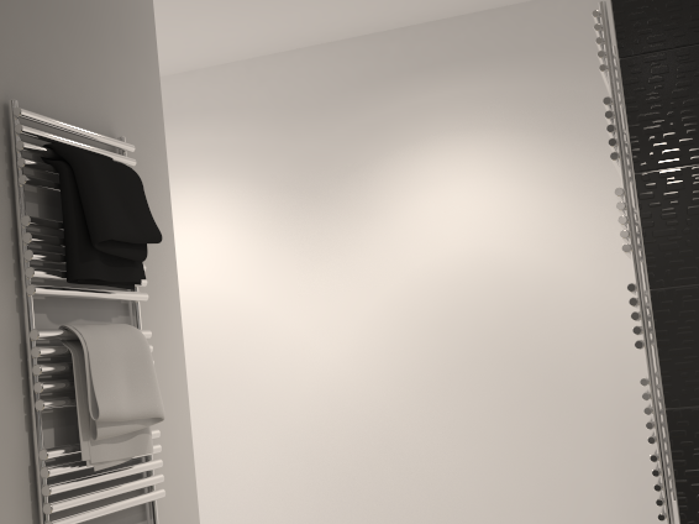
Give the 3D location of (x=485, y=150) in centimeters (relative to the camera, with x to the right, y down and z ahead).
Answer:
(49, -40, 395)

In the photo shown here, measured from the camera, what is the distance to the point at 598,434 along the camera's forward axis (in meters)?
3.78

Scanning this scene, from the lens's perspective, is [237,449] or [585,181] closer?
[585,181]

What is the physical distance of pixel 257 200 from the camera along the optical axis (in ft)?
13.8

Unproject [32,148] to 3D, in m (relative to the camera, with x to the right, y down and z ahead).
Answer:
(-0.64, -0.23, 2.21)

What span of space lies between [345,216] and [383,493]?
1.03m

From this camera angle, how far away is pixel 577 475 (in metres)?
3.79

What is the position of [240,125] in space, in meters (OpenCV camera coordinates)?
(-0.43, -0.53, 4.25)

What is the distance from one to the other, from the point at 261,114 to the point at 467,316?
3.68 feet

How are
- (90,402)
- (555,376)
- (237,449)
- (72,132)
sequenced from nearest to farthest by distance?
(90,402)
(72,132)
(555,376)
(237,449)

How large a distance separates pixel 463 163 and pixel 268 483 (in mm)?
1402

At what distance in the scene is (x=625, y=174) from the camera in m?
2.70

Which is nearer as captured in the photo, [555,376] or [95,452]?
[95,452]

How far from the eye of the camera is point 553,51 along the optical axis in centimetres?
390

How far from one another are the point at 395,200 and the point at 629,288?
4.89 ft

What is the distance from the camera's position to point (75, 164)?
88.8 inches

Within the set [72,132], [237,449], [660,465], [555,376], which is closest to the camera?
[72,132]

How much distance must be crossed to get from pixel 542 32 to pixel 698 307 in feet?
5.38

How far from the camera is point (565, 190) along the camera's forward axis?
386cm

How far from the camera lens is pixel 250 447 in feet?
13.7

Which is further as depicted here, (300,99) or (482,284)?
(300,99)

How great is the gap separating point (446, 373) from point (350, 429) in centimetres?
42

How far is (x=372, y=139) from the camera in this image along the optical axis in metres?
4.09
